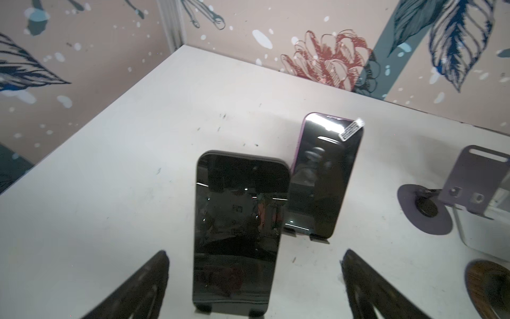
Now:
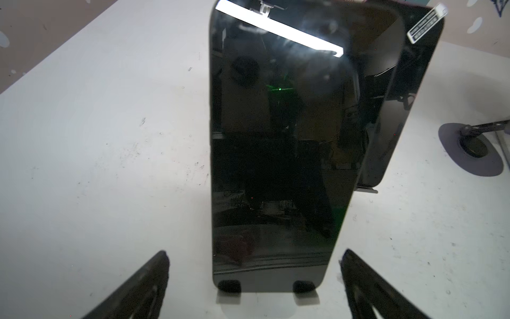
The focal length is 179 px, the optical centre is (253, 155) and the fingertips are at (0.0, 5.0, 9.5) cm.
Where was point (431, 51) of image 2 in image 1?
[357, 146]
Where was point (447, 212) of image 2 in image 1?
[396, 264]
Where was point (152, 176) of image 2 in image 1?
[160, 216]
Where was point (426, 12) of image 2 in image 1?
[350, 123]
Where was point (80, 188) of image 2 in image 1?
[107, 222]
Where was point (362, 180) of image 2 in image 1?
[318, 232]
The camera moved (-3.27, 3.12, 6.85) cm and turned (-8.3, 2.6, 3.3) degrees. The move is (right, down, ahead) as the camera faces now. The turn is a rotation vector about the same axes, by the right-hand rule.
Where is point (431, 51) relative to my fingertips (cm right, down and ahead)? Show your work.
In image 1: (357, 146)
Lens distortion: small
Without the rotation = (357, 146) rotated by (8.3, -2.6, -3.3) degrees = (347, 114)
Parallax in x = 347 - 431 = -84 px
Pixels from centre = 347 - 253 = 94 px
Depth = (focal length · move right - pixels from centre · move ahead) / parallax = (179 · (-3.27) - 94 · 6.85) / (-84) = (-585.33 - 643.9) / (-84) = -1229.23 / (-84) = 14.6 cm
Right of the camera ≈ 14.5 cm
Down from the camera ≈ -8.0 cm
Offset = (right, down, depth) - fingertips = (14.5, -8.0, 14.6) - (0.0, 5.0, 9.5) = (14.5, -13.0, 5.1) cm
Would the fingertips close on that exact spot? no
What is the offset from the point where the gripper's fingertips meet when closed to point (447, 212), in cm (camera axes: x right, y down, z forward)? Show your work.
In image 1: (396, 264)
Lens distortion: small
Without the rotation = (396, 264) rotated by (8.3, -2.6, -3.3) degrees = (379, 221)
Parallax in x = 379 - 447 = -68 px
Pixels from centre = 379 - 253 = 126 px
Depth = (focal length · move right - pixels from centre · move ahead) / parallax = (179 · (-3.27) - 126 · 6.85) / (-68) = (-585.33 - 863.1) / (-68) = -1448.43 / (-68) = 21.3 cm
Right of the camera ≈ 23.2 cm
Down from the camera ≈ 6.3 cm
Offset = (right, down, depth) - fingertips = (23.2, 6.3, 21.3) - (0.0, 5.0, 9.5) = (23.2, 1.3, 11.8) cm
Would the fingertips close on that exact spot? no
